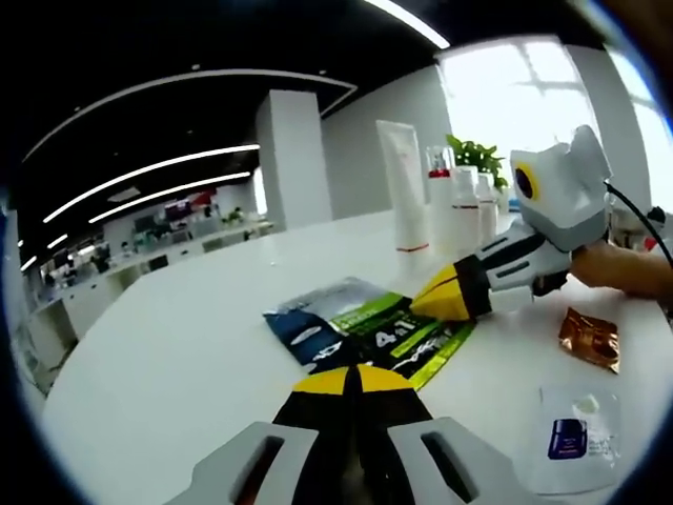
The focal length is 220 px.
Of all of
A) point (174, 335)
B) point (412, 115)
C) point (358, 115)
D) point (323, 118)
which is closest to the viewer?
point (174, 335)

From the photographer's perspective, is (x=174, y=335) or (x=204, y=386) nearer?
(x=204, y=386)

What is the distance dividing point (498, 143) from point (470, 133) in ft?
1.16

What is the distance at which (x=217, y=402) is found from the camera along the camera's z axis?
99 millimetres

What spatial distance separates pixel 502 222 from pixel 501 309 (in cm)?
60.2

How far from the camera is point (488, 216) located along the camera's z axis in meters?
0.26

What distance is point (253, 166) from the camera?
176.13 inches

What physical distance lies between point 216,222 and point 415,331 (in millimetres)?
3514

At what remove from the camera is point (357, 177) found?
3273 millimetres

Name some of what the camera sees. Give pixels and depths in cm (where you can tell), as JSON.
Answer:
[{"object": "crumpled copper foil packet", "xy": [589, 337]}, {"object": "green plant", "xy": [478, 158], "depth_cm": 78.4}, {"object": "white table", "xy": [179, 347], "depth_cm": 15.4}, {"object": "tall white tube", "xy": [401, 187], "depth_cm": 23.8}, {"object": "clear sample sachet", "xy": [573, 437]}]

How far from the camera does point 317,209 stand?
2907 millimetres

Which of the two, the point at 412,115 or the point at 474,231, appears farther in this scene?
the point at 412,115

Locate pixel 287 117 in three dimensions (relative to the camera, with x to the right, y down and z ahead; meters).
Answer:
(-0.801, -1.975, 2.416)

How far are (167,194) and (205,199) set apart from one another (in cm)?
104.7

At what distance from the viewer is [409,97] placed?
85.59 inches

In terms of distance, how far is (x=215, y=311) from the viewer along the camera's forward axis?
22.7cm

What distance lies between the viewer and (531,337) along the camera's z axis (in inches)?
4.40

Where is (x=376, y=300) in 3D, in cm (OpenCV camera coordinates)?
(2.7, 3.2, 20.7)
